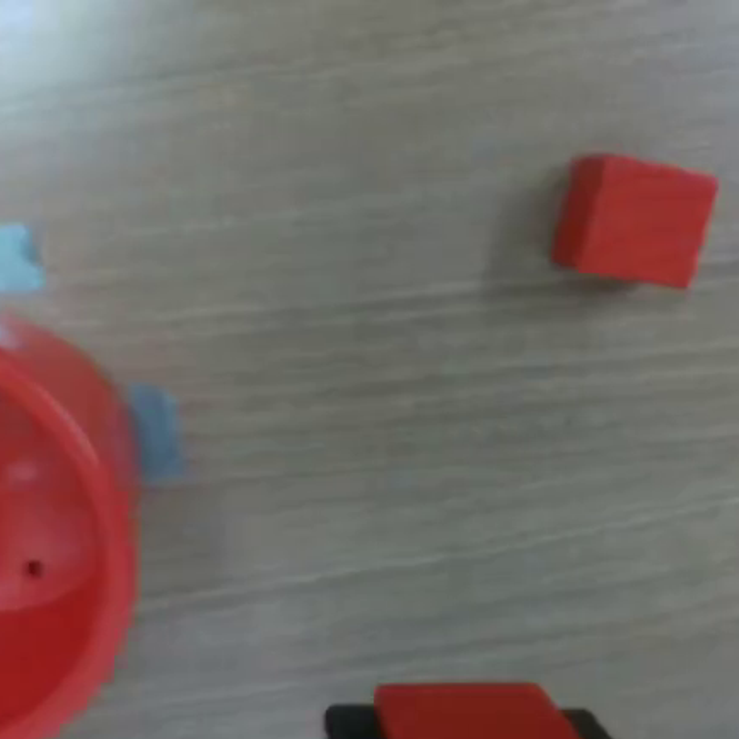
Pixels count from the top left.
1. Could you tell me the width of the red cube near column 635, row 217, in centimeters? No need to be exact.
Roughly 3 cm.
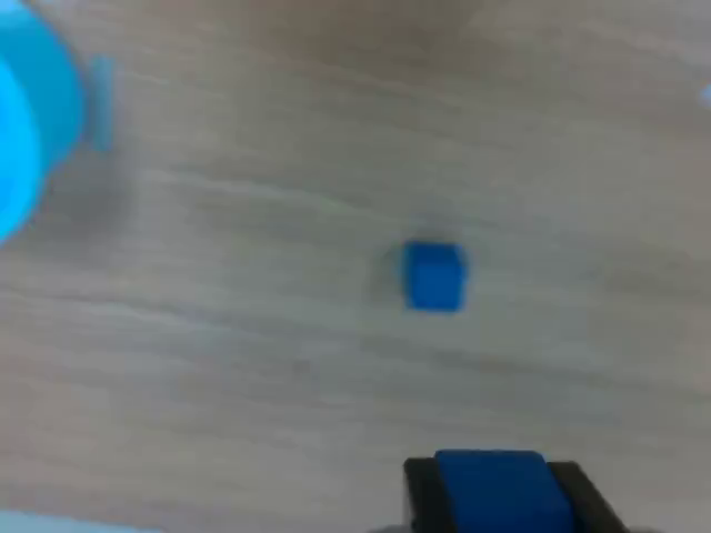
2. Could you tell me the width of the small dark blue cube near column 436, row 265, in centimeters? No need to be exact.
Roughly 3 cm.
